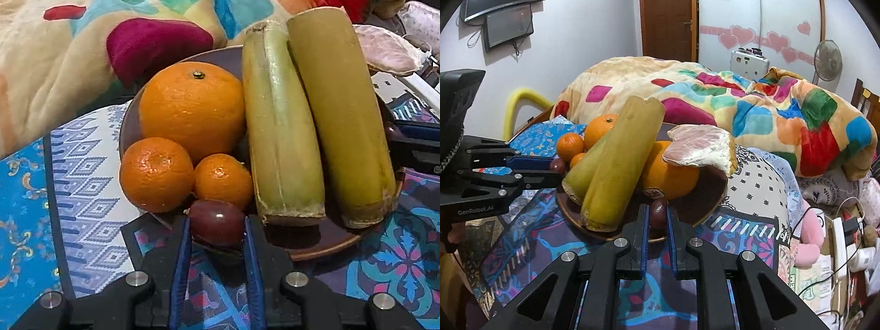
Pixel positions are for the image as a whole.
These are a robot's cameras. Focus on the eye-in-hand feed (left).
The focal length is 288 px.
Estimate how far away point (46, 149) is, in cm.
20.0
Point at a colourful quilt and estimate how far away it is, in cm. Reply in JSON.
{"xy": [78, 28], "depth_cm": 36.2}
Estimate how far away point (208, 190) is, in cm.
13.8
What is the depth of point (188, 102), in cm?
14.6
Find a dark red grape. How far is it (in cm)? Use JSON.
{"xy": [216, 221], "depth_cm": 11.7}
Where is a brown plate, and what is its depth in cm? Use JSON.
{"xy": [317, 248], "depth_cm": 12.8}
